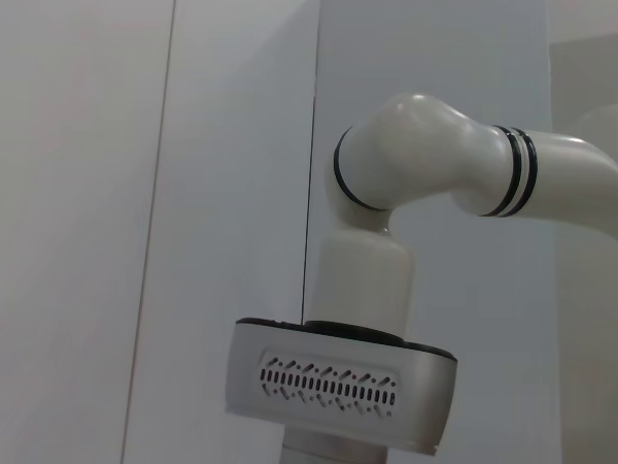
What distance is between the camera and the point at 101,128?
650 mm

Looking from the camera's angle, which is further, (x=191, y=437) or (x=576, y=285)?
(x=576, y=285)

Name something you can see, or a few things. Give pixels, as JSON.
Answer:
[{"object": "white arm joint", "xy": [384, 195]}]

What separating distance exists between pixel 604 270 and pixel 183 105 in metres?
1.321

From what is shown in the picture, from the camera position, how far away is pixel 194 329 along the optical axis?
77.5 centimetres

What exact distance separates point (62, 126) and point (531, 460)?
72.9 centimetres

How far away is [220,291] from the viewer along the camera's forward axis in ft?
2.722

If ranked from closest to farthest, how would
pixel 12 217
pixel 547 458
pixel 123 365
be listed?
pixel 12 217
pixel 123 365
pixel 547 458

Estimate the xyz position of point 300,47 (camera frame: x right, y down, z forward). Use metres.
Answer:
(-0.015, -0.314, 1.077)

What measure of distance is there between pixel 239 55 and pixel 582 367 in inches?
51.86

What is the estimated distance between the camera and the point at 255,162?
928mm

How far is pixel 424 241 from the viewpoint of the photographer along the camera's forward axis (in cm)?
98.6

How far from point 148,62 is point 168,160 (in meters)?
0.113

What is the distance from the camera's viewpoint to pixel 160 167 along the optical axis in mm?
731

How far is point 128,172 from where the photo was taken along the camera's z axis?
68.3cm

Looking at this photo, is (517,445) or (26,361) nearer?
(26,361)

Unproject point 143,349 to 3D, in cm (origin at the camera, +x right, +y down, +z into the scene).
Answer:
(-18.3, 13.0, 69.3)

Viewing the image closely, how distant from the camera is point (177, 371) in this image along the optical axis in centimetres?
74.3
